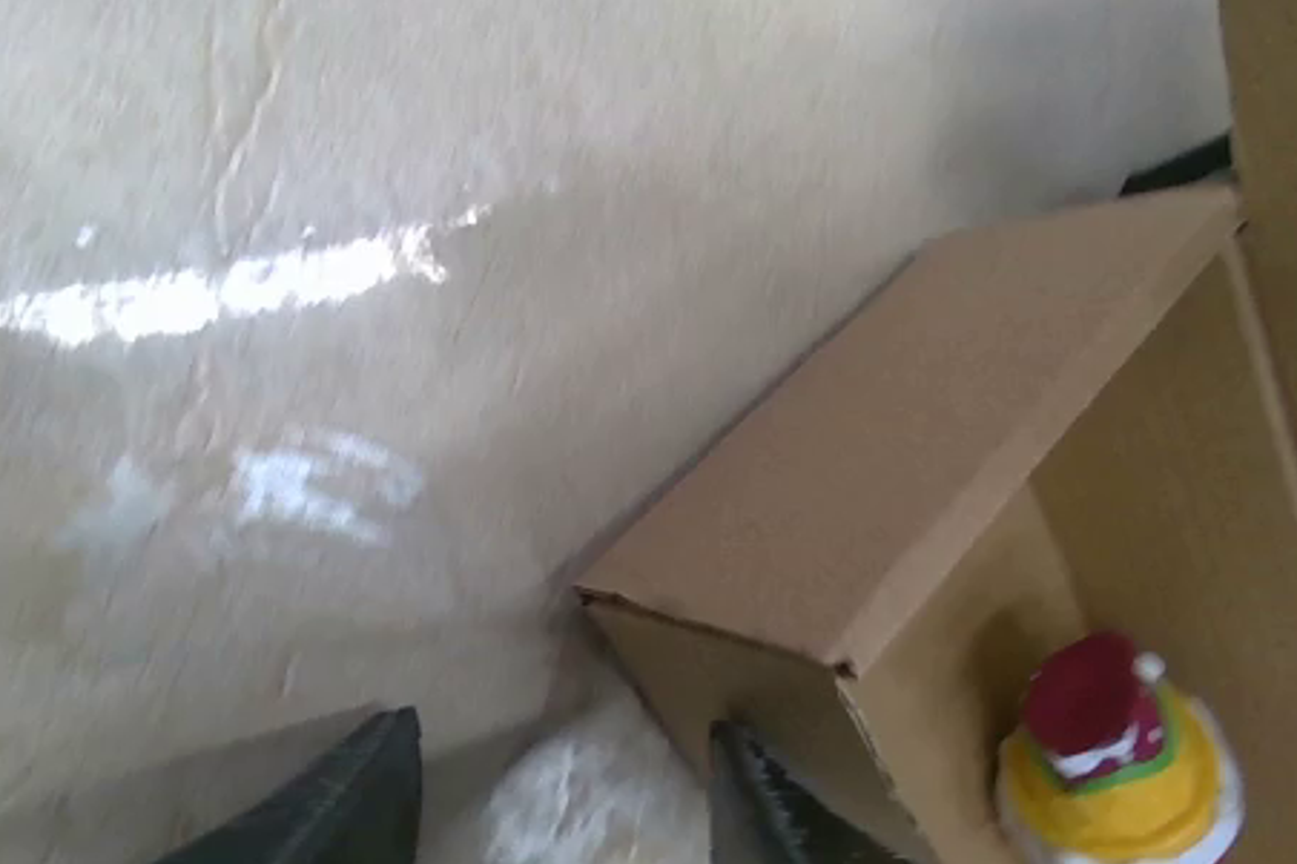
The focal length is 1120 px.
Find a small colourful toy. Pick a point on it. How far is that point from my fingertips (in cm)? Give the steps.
Where the fingertips would meet: pixel (562, 742), depth ~ 14.8 cm
Small colourful toy: pixel (1117, 790), depth ~ 18.1 cm
Ahead = object depth - fingertip depth = 18.1 - 14.8 = 3.3 cm
Right of the fingertips ~ 8.8 cm
Down from the fingertips ~ 1.3 cm
Distance = sqrt(ahead**2 + right**2 + down**2) = sqrt(3.3**2 + 8.8**2 + 1.3**2) = 9.5 cm
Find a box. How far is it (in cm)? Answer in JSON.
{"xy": [1200, 420], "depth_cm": 16.7}
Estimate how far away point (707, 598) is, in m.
0.137
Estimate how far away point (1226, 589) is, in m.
0.180
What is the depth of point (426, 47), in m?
0.144
